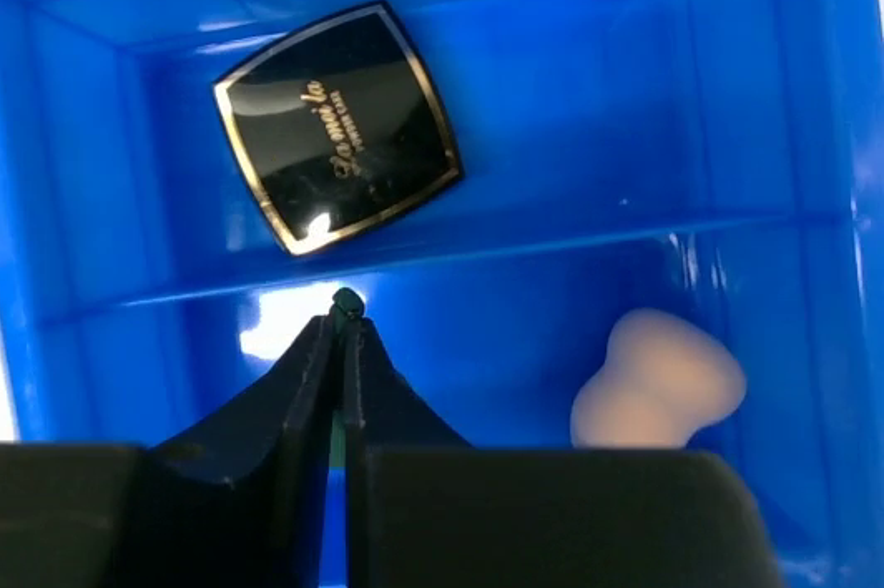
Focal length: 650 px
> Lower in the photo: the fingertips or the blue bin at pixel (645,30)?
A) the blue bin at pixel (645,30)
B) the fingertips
B
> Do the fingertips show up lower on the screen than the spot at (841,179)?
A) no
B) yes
B
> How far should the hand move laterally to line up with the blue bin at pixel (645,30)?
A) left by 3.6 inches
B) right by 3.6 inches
B
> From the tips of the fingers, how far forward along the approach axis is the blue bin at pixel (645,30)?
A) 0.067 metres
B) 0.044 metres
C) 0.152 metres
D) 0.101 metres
D
